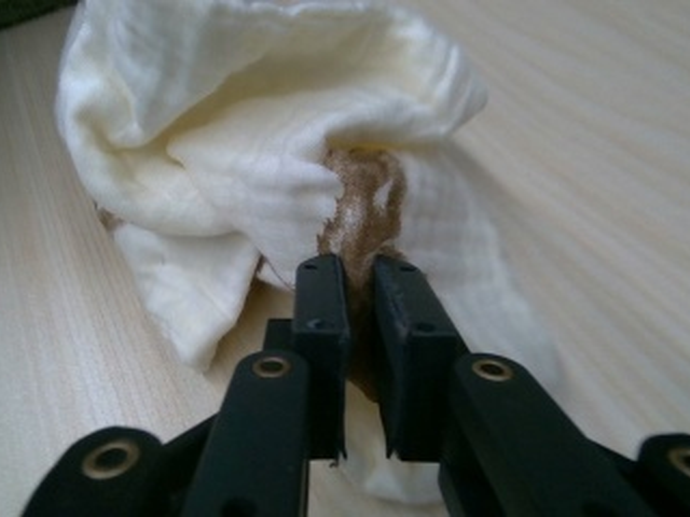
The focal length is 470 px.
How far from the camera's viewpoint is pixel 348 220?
0.099 m

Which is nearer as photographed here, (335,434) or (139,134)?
(335,434)

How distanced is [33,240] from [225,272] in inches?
3.91

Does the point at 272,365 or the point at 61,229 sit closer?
the point at 272,365

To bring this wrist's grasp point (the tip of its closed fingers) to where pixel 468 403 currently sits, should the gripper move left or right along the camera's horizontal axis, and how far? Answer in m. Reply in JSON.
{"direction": "right", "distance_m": 0.017}

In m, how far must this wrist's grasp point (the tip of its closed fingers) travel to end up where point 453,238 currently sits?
0.032

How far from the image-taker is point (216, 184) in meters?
0.103

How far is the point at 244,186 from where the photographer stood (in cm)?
10.0

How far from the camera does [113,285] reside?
157mm

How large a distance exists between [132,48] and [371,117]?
0.052 m

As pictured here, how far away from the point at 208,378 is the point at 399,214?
0.248 ft

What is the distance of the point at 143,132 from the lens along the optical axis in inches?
4.09

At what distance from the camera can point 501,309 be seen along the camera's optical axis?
12.8cm

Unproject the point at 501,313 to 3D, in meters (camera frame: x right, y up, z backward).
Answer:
(0.041, -0.015, -0.127)

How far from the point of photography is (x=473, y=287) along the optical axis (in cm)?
12.5

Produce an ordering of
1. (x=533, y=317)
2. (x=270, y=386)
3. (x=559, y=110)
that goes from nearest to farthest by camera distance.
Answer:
(x=270, y=386) < (x=533, y=317) < (x=559, y=110)

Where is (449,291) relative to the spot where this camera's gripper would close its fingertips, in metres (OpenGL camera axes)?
(0.026, -0.002, -0.007)

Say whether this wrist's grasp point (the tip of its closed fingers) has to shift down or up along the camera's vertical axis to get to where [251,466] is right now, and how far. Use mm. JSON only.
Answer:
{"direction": "down", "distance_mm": 17}

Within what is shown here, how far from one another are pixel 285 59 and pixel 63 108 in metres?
0.053

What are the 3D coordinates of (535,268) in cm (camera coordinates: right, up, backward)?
(6.2, -0.3, -15.8)

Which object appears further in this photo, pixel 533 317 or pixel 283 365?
pixel 533 317

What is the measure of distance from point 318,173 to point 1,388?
0.124m

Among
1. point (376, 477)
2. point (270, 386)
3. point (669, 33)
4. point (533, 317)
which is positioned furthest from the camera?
point (669, 33)

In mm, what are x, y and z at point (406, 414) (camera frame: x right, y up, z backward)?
(9, -24, -74)

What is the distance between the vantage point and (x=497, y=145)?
0.188m

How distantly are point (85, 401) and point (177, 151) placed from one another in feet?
0.272

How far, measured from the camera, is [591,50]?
217mm
